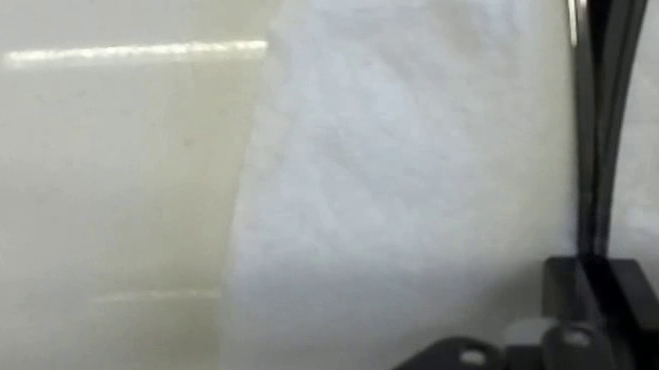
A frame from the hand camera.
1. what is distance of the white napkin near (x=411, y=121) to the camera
0.158 metres
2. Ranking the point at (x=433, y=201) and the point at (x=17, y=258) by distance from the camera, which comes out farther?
the point at (x=17, y=258)
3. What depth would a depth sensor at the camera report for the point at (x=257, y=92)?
0.163 metres
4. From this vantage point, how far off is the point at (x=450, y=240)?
0.166 metres
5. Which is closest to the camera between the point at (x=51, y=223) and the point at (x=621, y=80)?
the point at (x=621, y=80)
